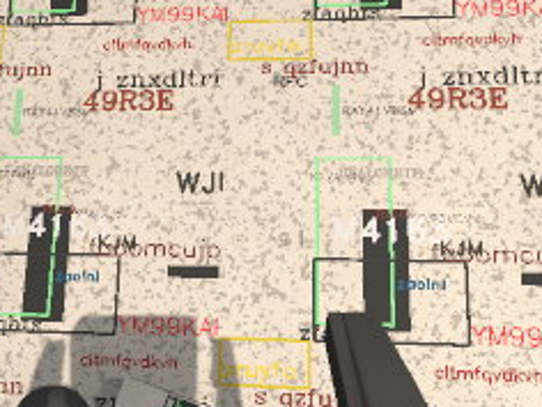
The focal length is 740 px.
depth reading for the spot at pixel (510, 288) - 0.414 m.
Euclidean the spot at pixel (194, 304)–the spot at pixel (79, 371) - 0.074 m.
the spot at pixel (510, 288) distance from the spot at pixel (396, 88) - 0.130 m.
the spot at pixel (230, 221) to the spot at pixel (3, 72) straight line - 0.173 m.
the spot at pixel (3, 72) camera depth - 0.450 m.
